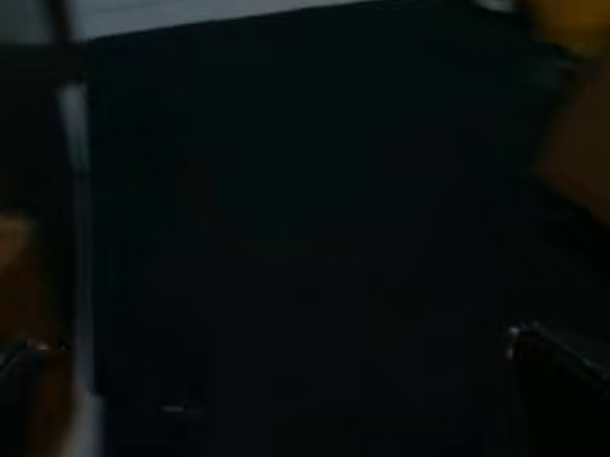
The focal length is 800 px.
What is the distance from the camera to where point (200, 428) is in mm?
901

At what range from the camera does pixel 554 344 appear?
3.94 inches

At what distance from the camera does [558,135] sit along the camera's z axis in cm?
106.8

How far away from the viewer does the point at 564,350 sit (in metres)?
0.098

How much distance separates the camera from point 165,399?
92.8 centimetres

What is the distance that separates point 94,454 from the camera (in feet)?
2.887
